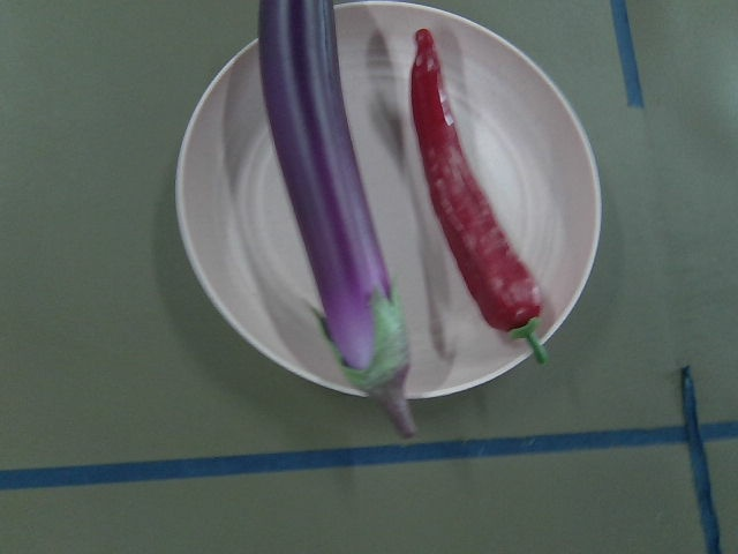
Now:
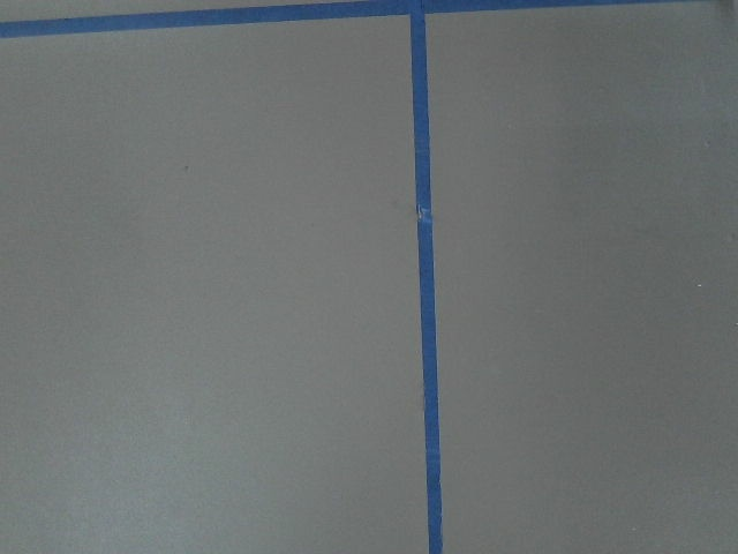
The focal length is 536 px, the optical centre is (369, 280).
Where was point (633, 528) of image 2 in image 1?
out of view
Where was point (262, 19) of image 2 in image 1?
out of view
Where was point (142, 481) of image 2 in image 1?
out of view
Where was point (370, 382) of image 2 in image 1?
out of view
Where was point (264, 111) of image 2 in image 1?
out of view
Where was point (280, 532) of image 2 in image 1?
out of view
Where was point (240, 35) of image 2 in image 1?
out of view
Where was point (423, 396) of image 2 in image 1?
out of view
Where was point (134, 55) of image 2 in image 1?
out of view
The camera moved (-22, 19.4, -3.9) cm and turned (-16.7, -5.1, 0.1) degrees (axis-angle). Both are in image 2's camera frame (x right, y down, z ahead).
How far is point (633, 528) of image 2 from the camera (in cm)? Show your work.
In image 1: out of view, so can't triangulate
Estimated depth ≈ 38.2 cm
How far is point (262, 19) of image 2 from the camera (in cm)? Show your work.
In image 1: out of view, so can't triangulate
Estimated depth ≈ 35.0 cm
